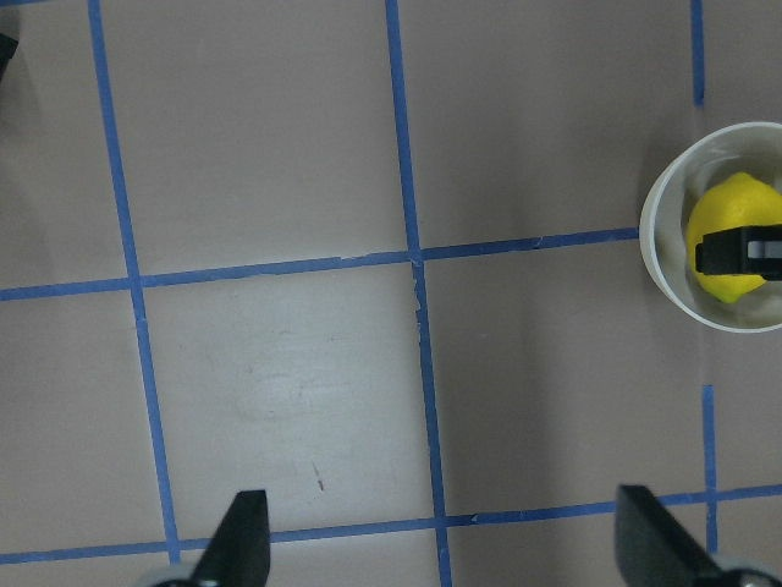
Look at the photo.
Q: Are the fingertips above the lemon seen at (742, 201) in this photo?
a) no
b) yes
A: a
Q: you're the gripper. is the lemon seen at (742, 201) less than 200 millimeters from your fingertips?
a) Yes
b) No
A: b
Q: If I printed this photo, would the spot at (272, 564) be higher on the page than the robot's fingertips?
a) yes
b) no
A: b
